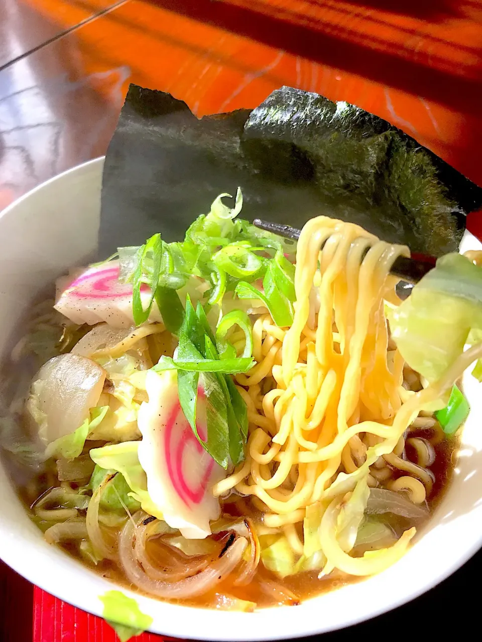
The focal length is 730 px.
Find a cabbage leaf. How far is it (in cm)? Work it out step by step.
Location: (128, 471)
Opposite edges: (108, 445), (162, 518)
Apparent span = sqrt((162 - 108)**2 + (518 - 445)**2) = 91 px
Physical span ~ 3.2 cm
Depth = focal length * physical span / apparent span = 730 * 3.2 / 91 = 25.7 cm
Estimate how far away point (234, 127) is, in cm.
33.2
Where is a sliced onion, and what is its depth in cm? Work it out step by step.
Location: (183, 584)
Opposite edges: (121, 566), (229, 573)
Apparent span = sqrt((229 - 121)**2 + (573 - 566)**2) = 108 px
Physical span ~ 3.8 cm
Depth = focal length * physical span / apparent span = 730 * 3.8 / 108 = 25.7 cm
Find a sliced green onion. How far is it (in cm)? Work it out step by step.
Location: (206, 364)
Opposite edges: (153, 366), (252, 364)
Apparent span = sqrt((252 - 153)**2 + (366 - 364)**2) = 99 px
Physical span ~ 3.5 cm
Depth = focal length * physical span / apparent span = 730 * 3.5 / 99 = 25.8 cm
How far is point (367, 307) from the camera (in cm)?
24.2
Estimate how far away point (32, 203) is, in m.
0.324
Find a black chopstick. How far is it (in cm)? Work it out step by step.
Location: (397, 265)
Opposite edges: (252, 222), (429, 271)
Apparent span = sqrt((429 - 252)**2 + (271 - 222)**2) = 184 px
Physical span ~ 5.8 cm
Depth = focal length * physical span / apparent span = 730 * 5.8 / 184 = 23.0 cm
